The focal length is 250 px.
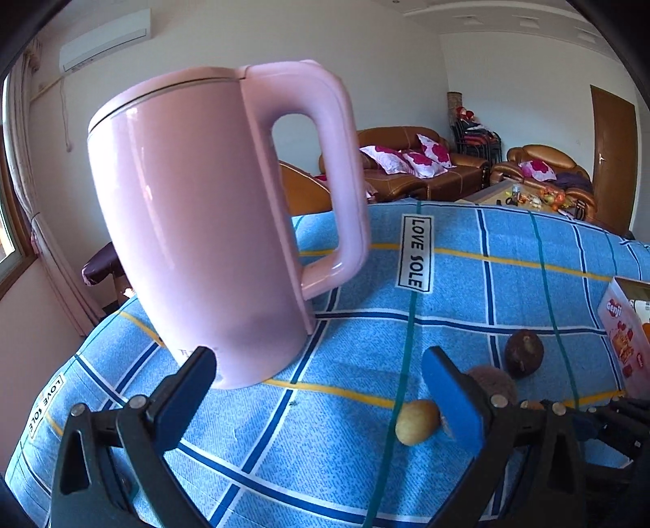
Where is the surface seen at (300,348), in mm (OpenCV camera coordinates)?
(-14, 59, 203)

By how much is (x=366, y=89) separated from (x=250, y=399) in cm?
307.3

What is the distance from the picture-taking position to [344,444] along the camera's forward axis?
12.5 centimetres

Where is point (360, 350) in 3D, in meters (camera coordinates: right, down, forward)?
(0.034, 0.057, 0.188)

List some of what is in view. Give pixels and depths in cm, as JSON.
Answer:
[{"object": "pink kettle", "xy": [211, 228], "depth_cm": 12.2}]

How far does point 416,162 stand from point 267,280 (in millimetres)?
2379

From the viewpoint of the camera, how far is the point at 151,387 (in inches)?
6.80

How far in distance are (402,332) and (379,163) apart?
208.2 centimetres

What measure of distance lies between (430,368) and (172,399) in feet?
0.347

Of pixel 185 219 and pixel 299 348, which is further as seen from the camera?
pixel 299 348

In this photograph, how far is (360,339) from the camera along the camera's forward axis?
0.198 metres

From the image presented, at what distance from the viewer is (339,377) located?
0.550 ft

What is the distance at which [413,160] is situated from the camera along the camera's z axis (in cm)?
205.0

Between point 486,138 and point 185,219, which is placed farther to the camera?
point 486,138

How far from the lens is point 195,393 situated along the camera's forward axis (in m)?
0.083

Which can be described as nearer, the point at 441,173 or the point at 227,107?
the point at 227,107

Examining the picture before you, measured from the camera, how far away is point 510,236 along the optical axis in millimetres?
215

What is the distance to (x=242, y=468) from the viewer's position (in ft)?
0.384
